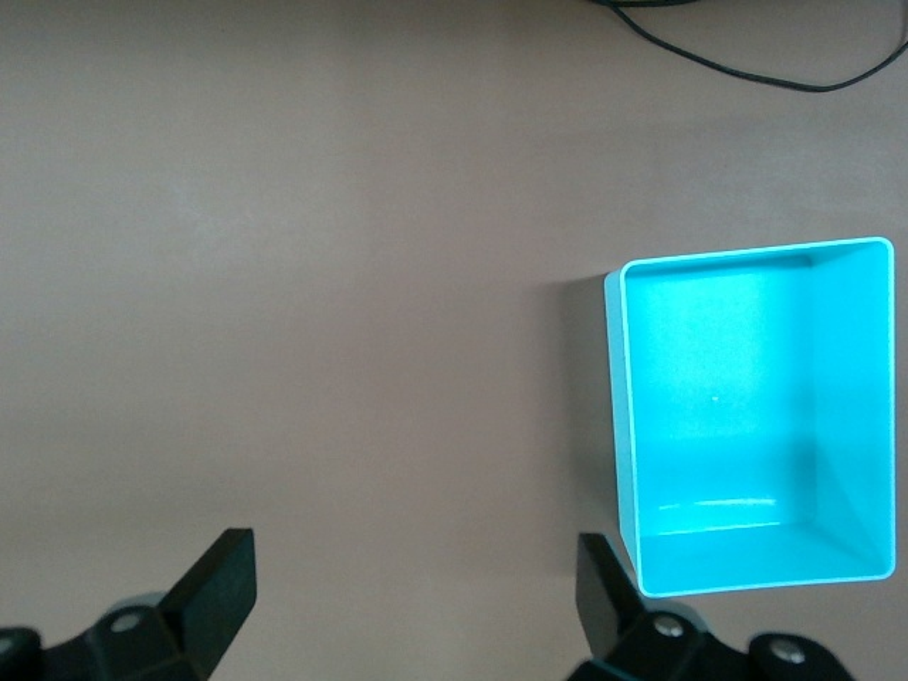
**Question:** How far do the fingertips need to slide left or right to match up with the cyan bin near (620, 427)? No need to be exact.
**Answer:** Approximately 180 mm right.

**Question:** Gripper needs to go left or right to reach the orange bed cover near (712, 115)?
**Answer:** I can't spot any orange bed cover.

